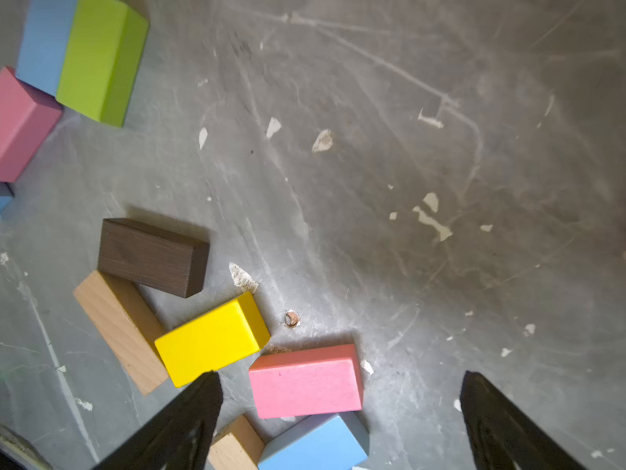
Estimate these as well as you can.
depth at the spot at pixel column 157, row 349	16.6 cm
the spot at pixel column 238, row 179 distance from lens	16.0 cm
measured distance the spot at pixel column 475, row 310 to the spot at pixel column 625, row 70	12.9 cm
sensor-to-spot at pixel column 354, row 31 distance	14.0 cm
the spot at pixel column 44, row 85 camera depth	16.7 cm
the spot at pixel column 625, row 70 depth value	11.3 cm
